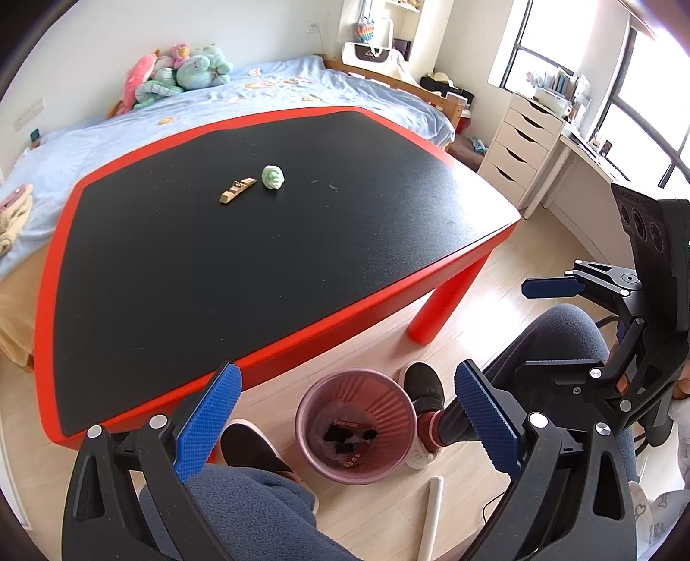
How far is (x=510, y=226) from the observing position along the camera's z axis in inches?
14.22

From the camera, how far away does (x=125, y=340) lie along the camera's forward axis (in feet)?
0.552

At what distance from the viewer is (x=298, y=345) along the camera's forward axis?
0.201m

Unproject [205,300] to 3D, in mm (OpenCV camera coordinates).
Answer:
(-124, 7, 206)

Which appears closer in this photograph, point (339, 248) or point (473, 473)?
point (339, 248)

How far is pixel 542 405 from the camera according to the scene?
8.49 inches

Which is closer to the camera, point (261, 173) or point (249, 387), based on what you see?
point (249, 387)

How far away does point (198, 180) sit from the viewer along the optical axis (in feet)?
0.994

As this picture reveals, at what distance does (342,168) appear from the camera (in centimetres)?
35.8

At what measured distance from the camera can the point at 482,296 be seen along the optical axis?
0.908m

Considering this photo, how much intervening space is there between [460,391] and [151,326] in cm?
23.2

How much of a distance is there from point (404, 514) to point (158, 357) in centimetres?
63.8

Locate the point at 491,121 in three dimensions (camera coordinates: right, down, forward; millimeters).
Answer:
(1159, -1380, 1589)

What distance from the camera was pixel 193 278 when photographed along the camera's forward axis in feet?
0.709

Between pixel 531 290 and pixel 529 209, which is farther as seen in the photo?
pixel 529 209

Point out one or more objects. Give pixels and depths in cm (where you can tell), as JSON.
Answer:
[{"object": "pale green crumpled wad", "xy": [273, 177], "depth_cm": 29.6}, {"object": "table", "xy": [358, 311], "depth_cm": 22.5}, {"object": "pink bin", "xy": [311, 406]}, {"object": "bed", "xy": [276, 93], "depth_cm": 81.5}]

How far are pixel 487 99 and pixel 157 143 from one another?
89.12 inches

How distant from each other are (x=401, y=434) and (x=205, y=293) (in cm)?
42.1
